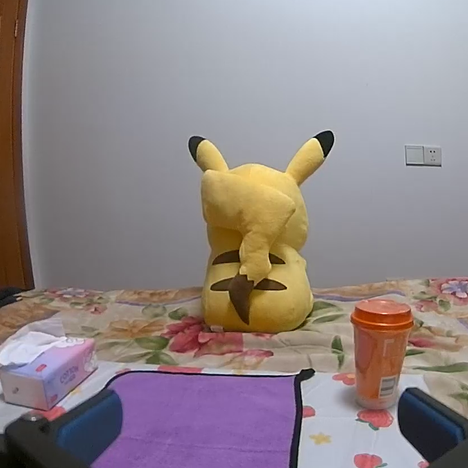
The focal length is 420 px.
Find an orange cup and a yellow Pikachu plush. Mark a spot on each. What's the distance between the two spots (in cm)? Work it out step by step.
Orange cup: pixel (384, 322), depth ≈ 49.8 cm
Yellow Pikachu plush: pixel (255, 213), depth ≈ 80.8 cm
Offset in the image plane ≈ 25.3 cm
Depth offset = 80.8 - 49.8 = 31.0 cm
Distance = √(offset in the image plane² + depth offset²) = √(25.3² + 31.0²) = 40.0 cm
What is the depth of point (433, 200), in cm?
175.2
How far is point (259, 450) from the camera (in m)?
0.448
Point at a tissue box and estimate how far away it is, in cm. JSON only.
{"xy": [39, 383], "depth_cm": 51.3}
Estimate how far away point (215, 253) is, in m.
0.923
